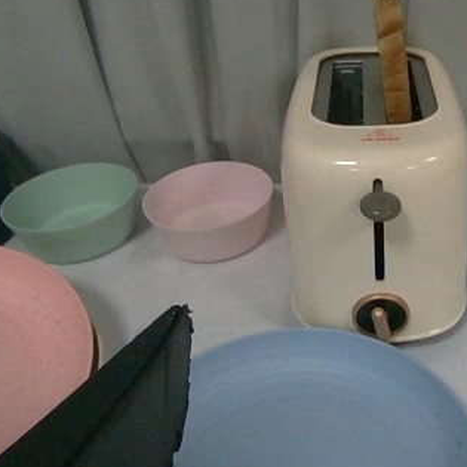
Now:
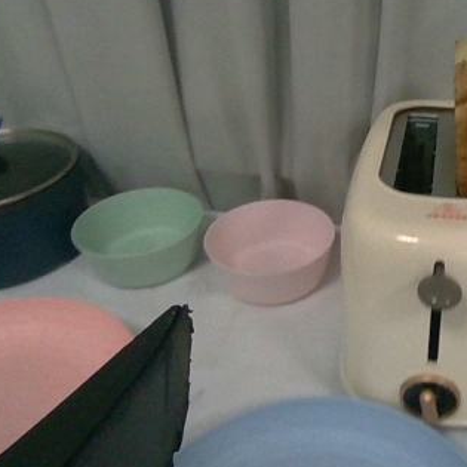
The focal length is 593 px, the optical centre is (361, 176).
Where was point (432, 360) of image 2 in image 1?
[379, 279]
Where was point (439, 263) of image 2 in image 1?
[377, 180]
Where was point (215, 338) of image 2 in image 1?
[165, 298]
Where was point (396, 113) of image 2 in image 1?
[321, 60]
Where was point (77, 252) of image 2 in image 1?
[9, 233]
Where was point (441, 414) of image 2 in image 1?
[392, 330]
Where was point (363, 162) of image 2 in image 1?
[295, 103]
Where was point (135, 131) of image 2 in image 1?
[57, 107]
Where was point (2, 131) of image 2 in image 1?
out of view
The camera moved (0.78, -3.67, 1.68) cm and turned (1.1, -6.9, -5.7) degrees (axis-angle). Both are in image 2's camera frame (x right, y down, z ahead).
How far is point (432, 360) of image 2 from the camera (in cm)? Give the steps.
Same point in image 1: (379, 279)
Lens distortion: small
With the camera's turn undone = (379, 279) rotated by (-1.1, 6.9, 5.7) degrees = (440, 297)
Disparity in y = 297 - 360 = -63 px
Pixels from centre = 297 - 176 = 121 px
Depth = (focal length * move down - pixels from centre * move ahead) / disparity = (593 * (-3.67) - 121 * 1.68) / (-63) = (-2176.31 - 203.28) / (-63) = -2379.59 / (-63) = 37.8 cm
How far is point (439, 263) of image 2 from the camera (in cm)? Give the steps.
Same point in image 1: (377, 180)
Lens distortion: small
With the camera's turn undone = (377, 180) rotated by (-1.1, 6.9, 5.7) degrees = (448, 197)
Disparity in y = 197 - 263 = -66 px
Pixels from centre = 197 - 176 = 21 px
Depth = (focal length * move down - pixels from centre * move ahead) / disparity = (593 * (-3.67) - 21 * 1.68) / (-66) = (-2176.31 - 35.28) / (-66) = -2211.59 / (-66) = 33.5 cm
